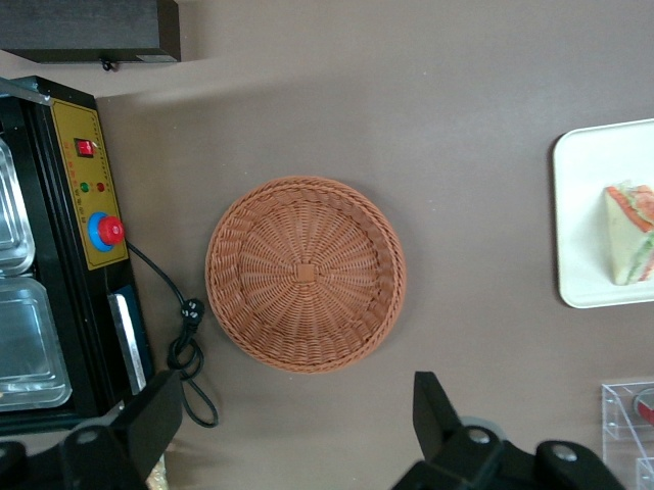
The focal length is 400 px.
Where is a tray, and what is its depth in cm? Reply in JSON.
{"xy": [598, 157], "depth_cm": 56.6}
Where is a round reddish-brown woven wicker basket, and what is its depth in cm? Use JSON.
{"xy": [308, 267], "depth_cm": 60.9}
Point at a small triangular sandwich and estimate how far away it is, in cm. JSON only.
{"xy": [629, 204], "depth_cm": 53.9}
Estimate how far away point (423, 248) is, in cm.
60.9
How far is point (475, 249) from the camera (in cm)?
60.3
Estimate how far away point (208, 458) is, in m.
0.698
